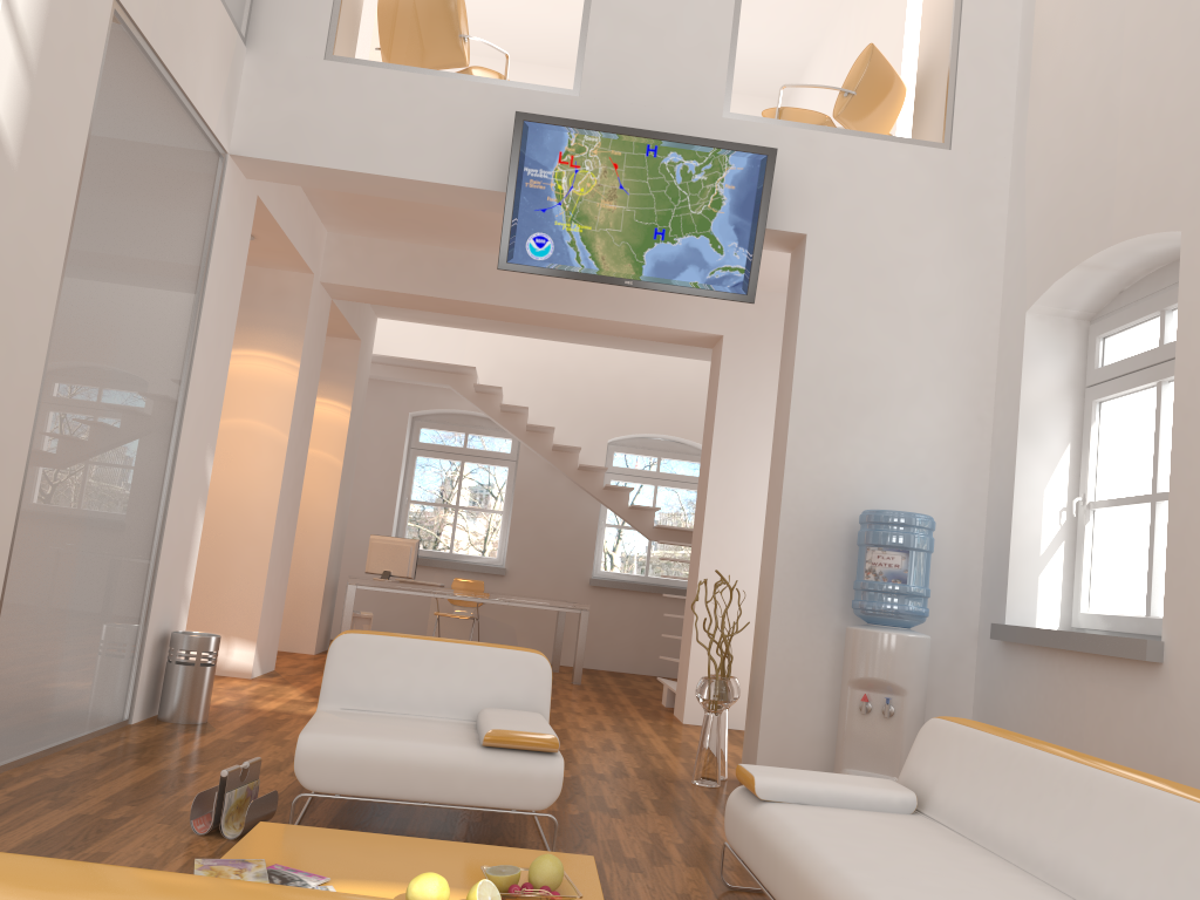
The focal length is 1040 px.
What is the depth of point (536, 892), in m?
2.595
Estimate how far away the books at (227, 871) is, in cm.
253.3
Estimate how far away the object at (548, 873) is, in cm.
270.9
